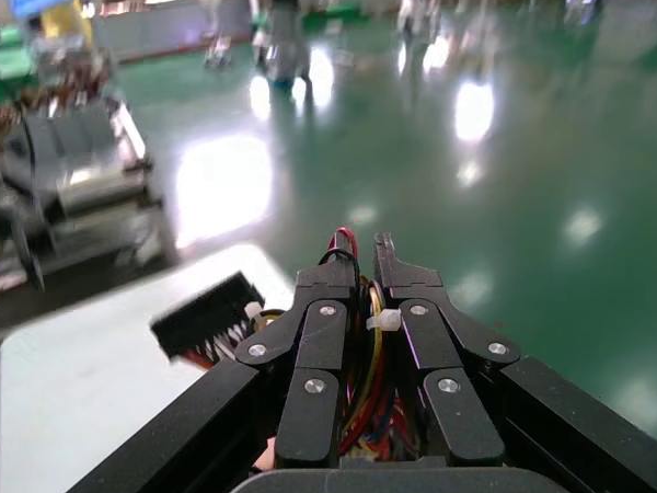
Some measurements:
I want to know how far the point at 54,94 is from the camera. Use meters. 1.663 m
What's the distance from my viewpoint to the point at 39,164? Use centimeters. 157.6 cm
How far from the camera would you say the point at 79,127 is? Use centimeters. 166.6 cm
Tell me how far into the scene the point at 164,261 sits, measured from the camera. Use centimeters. 175.4 cm
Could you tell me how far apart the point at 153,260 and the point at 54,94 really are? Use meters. 0.669 m
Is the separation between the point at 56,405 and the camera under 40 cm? no
